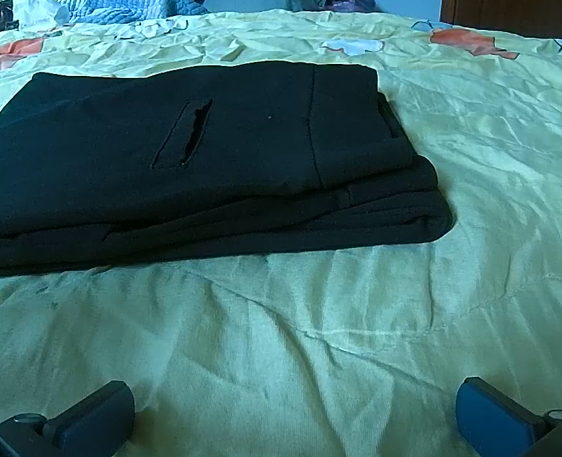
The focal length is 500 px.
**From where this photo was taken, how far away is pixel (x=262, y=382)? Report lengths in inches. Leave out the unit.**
5.8

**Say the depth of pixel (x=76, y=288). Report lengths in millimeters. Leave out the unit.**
185

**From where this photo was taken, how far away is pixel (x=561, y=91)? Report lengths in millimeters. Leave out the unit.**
371

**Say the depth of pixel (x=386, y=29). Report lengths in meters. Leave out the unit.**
0.541

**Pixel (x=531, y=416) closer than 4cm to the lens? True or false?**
false

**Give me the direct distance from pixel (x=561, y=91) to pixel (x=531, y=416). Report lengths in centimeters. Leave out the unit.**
37.2

